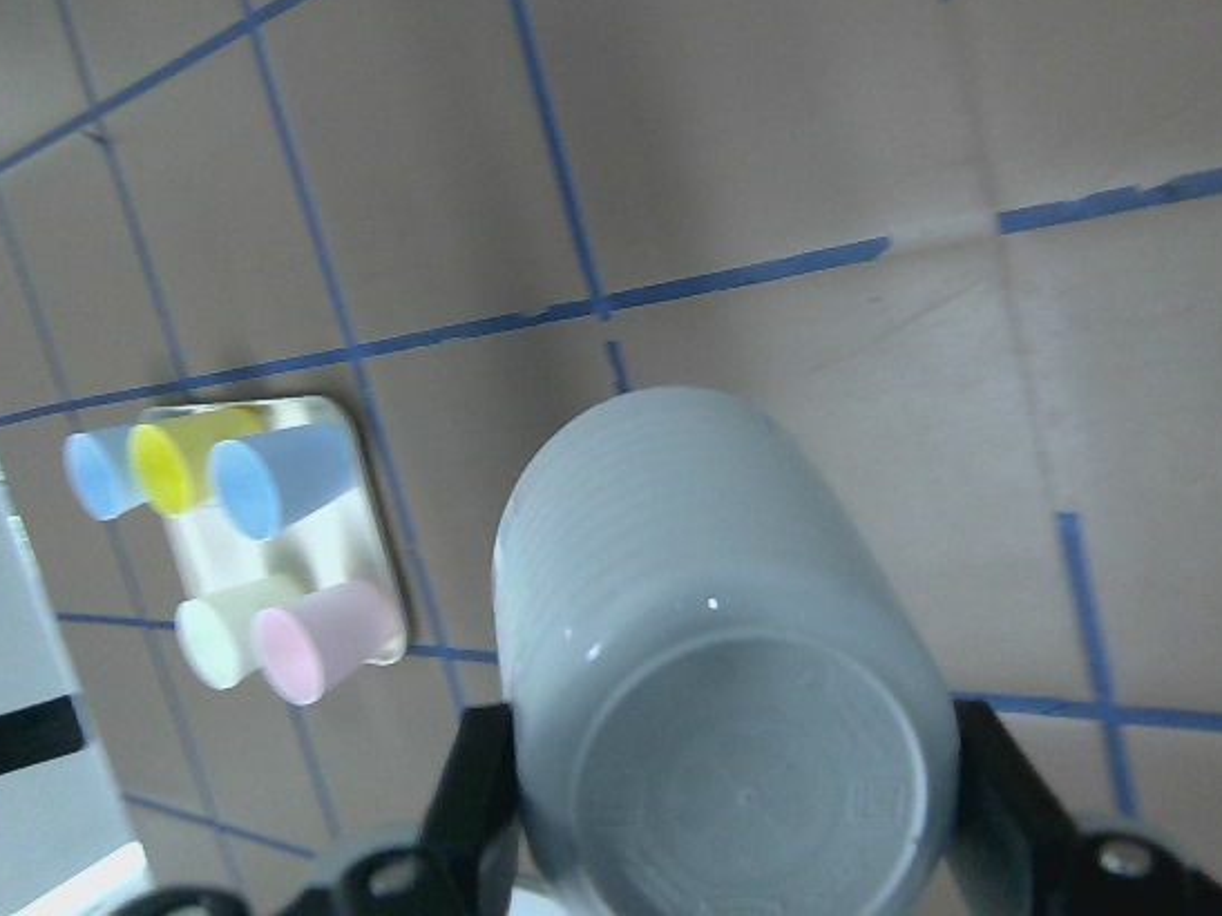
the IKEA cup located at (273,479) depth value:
71 centimeters
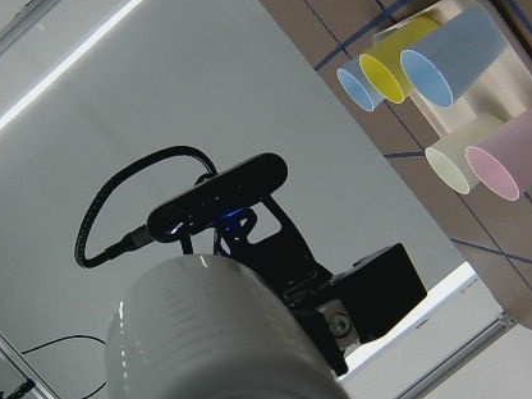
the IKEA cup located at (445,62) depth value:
58 centimeters
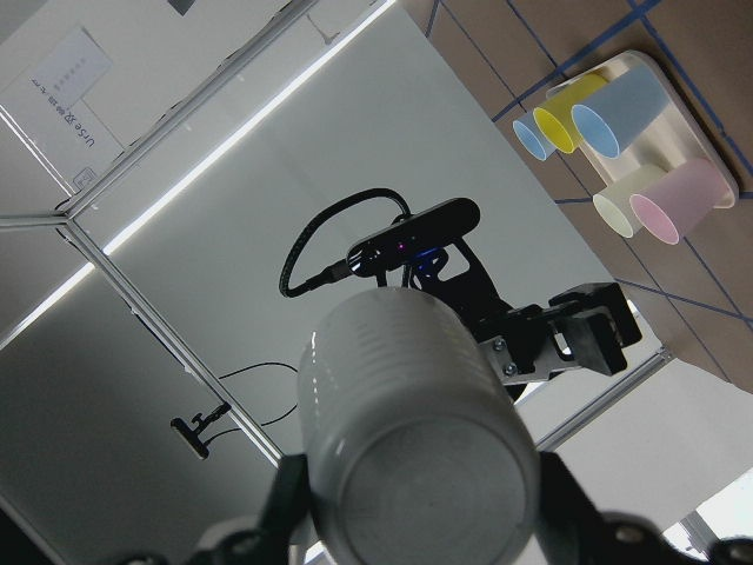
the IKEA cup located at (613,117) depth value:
58 centimeters
